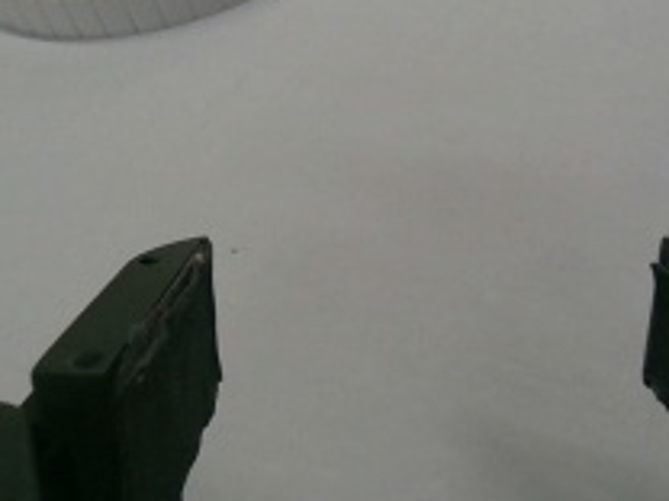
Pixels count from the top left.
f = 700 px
Pixel x=56, y=309 has a depth from the camera of 17 cm.
Pixel x=513, y=409 sits 14 cm from the camera.
Of pixel x=165, y=473 and pixel x=580, y=367, nearest the camera position is pixel x=165, y=473.
Looking at pixel x=258, y=242 and pixel x=667, y=316, what sits nearer the lens is pixel x=667, y=316.
